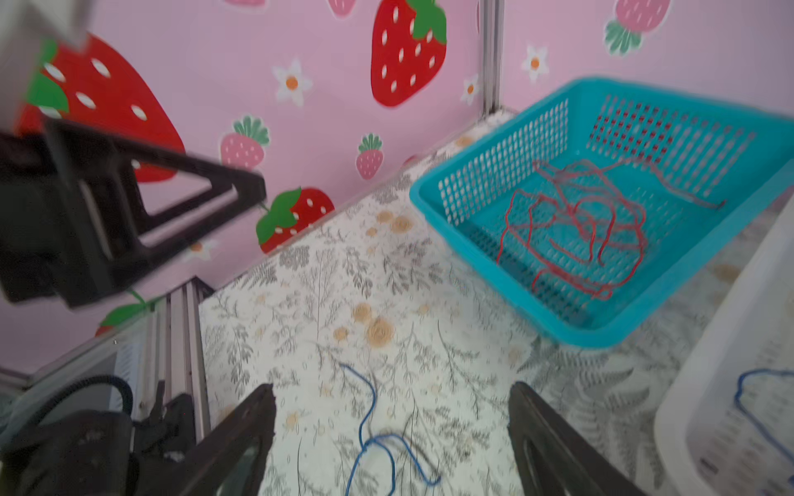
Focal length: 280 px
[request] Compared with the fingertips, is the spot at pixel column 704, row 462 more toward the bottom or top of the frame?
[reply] The spot at pixel column 704, row 462 is closer to the bottom edge than the fingertips.
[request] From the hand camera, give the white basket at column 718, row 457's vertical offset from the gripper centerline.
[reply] Should be 15.7 cm down.
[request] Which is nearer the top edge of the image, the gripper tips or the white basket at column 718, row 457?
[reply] The gripper tips are closer to the top edge than the white basket at column 718, row 457.
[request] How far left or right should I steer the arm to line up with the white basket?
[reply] 26.2 cm right to line up with the white basket.
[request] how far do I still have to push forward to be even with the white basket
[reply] 6.2 cm more.
